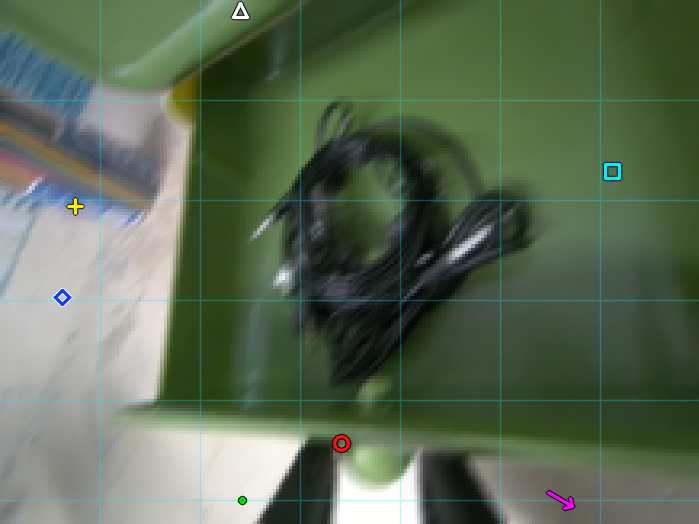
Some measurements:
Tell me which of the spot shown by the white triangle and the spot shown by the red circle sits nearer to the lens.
the spot shown by the red circle
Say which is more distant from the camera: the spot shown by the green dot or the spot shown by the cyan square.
the spot shown by the green dot
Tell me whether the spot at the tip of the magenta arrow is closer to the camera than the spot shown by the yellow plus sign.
yes
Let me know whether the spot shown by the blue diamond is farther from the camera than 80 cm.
no
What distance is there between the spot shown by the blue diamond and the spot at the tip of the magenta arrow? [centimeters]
roughly 45.7 cm
